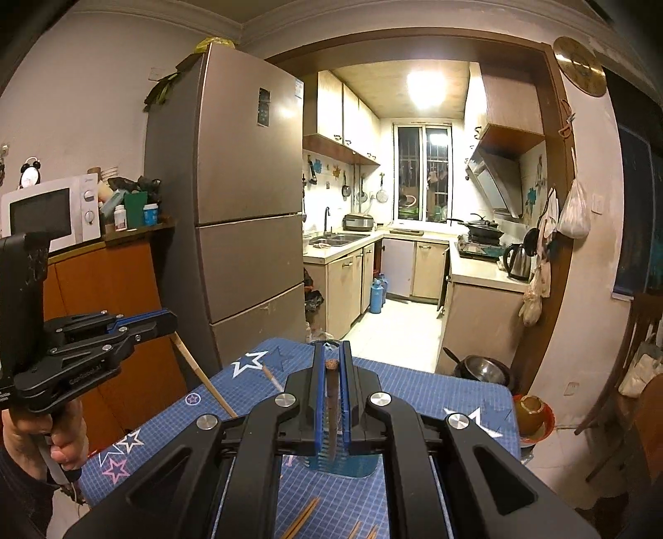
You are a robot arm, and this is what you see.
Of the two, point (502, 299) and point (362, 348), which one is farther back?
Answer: point (362, 348)
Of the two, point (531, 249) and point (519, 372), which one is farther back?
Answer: point (519, 372)
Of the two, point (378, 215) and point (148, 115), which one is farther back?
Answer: point (378, 215)
